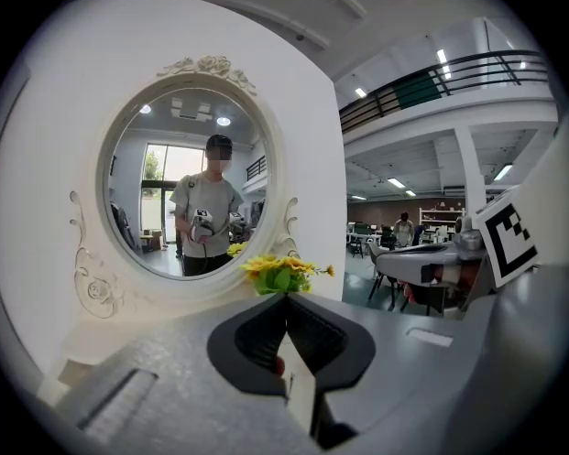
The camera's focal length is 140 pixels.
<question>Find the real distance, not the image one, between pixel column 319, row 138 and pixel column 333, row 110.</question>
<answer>Approximately 31.7 cm</answer>
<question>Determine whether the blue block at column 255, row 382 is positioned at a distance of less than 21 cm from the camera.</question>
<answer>No blue block visible</answer>
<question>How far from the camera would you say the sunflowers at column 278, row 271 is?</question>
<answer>Approximately 29.3 cm</answer>
